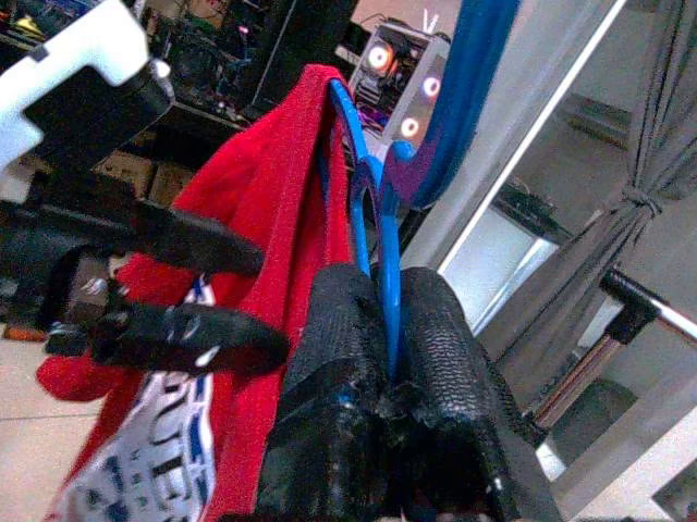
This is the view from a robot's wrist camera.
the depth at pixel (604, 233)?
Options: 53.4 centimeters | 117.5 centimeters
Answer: 117.5 centimeters
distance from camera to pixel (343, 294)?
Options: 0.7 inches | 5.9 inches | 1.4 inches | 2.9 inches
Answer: 2.9 inches
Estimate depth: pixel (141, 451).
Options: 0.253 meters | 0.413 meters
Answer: 0.253 meters
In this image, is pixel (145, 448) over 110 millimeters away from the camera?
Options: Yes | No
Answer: Yes
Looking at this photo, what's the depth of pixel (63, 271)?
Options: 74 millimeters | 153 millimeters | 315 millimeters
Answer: 153 millimeters
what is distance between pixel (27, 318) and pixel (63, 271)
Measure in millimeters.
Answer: 20 millimeters.
